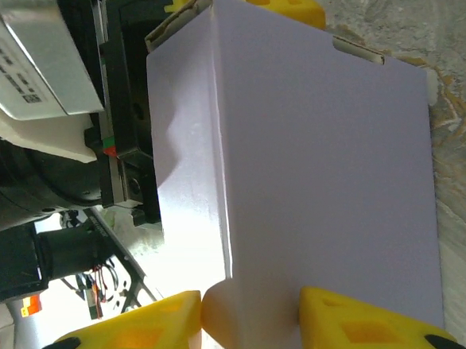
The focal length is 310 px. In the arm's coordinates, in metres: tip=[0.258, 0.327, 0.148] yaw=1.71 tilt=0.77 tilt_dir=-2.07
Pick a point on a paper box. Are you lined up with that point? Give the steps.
Paper box: at (328, 178)
Where the gripper would land, going straight down: (252, 303)
Offset right in the picture ~ 0.011 m
Offset up in the picture ~ 0.038 m
Picture right, in the arm's axes = (cos(yaw), sin(yaw)) = (cos(1.71), sin(1.71)) = (-0.139, 0.990)
Picture up, in the arm's axes = (-sin(yaw), cos(yaw)) = (-0.990, -0.139)
Move = offset right * picture right + offset up * picture up = 0.011 * (-0.139, 0.990) + 0.038 * (-0.990, -0.139) = (-0.039, 0.006) m
Target = tip + move = (0.258, 0.327) + (-0.039, 0.006) = (0.219, 0.333) m
Length of the move = sqrt((-0.039)**2 + 0.006**2) = 0.039 m
Lined up (within 0.02 m)? 0.039 >= 0.02, so no
